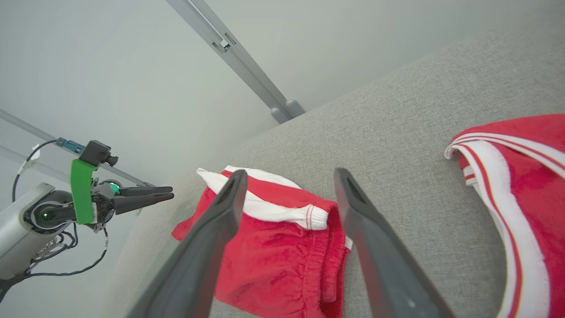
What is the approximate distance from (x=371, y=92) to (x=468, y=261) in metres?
0.26

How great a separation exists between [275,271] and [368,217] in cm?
16.3

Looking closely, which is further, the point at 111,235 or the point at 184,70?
the point at 111,235

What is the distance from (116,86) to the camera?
75.5 cm

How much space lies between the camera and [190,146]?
987mm

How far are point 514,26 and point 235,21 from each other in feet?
1.76

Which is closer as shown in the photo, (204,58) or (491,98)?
(491,98)

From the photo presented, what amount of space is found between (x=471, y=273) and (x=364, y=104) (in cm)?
23.9

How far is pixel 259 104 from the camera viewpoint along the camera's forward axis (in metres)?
0.76

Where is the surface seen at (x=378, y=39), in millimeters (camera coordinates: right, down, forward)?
(243, -297, 537)

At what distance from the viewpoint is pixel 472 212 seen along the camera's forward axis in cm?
17.4

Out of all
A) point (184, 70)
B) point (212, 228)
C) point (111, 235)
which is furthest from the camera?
point (111, 235)

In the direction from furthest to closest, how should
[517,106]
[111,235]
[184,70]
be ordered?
1. [111,235]
2. [184,70]
3. [517,106]

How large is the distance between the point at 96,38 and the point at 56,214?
0.57 m

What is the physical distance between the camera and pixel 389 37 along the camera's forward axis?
0.53 meters

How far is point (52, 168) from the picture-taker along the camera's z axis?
3.011 ft

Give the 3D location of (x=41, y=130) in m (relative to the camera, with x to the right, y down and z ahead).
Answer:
(-1.168, -0.139, 1.004)

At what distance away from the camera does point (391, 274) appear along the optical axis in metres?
0.06

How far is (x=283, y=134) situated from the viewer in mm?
414

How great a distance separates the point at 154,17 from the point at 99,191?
0.47m

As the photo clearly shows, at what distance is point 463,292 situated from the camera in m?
0.15

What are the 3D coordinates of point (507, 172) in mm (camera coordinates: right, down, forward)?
(164, 10, 150)

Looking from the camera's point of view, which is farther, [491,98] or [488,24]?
[488,24]
